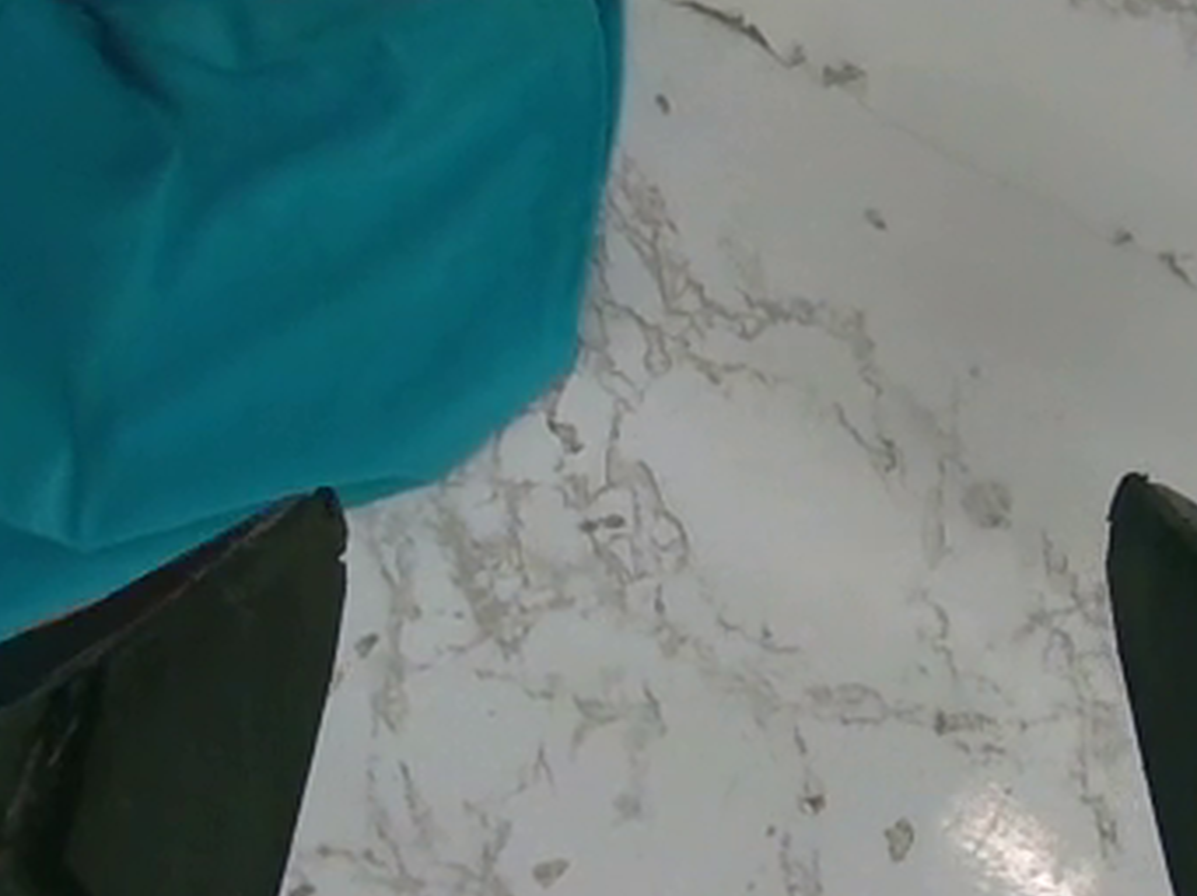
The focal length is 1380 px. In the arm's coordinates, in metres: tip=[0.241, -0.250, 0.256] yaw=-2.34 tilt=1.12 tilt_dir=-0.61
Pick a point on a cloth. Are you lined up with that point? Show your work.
Cloth: at (5, 285)
Going straight down, the gripper lands at: (1005, 601)
Error right in the image ≈ -0.277 m
Error up in the image ≈ 0.094 m
Image right, in the arm's axes = (cos(yaw), sin(yaw)) = (cos(-2.34), sin(-2.34)) = (-0.696, -0.718)
Image up, in the arm's axes = (-sin(yaw), cos(yaw)) = (0.718, -0.696)
Move = error right × image right + error up × image up = -0.277 × (-0.696, -0.718) + 0.094 × (0.718, -0.696) = (0.260, 0.133) m
New position = tip + move = (0.241, -0.250) + (0.260, 0.133) = (0.501, -0.117) m
Distance to move = √(0.260² + 0.133²) = 0.292 m
Lined up (within 0.02 m)? 0.292 ≥ 0.02, so no
